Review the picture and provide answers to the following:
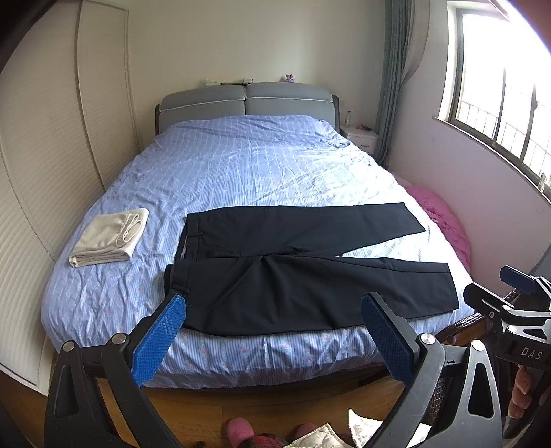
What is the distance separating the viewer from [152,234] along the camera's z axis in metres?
0.661

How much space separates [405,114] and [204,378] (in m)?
2.509

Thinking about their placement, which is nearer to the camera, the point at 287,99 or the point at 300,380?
the point at 300,380

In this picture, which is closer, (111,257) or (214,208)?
(111,257)

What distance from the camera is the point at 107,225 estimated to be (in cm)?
62.7

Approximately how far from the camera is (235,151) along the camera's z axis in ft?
3.967

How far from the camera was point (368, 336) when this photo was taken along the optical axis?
0.441m

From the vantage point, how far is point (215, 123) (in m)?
1.555

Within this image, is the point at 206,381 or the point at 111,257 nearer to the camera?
the point at 206,381

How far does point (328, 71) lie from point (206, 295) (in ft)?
7.994

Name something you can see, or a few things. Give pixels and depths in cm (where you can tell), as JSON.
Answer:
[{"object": "wardrobe", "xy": [51, 155]}, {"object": "folded beige garment", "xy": [108, 237], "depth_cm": 57.5}, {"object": "blue striped sheet", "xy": [247, 162], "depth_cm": 108.1}, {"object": "grey headboard", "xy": [245, 103], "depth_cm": 175.3}]

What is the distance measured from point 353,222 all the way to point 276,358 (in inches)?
20.60

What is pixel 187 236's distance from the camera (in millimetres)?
635

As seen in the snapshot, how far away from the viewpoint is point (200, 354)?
16.50 inches

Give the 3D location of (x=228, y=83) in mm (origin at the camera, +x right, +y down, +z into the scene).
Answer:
(-450, -1494, 1712)

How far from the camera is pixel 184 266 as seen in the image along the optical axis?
0.520 m

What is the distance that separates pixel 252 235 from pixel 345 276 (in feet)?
0.999

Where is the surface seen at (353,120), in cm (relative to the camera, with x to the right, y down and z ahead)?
(96.3, -134.1, 215.7)
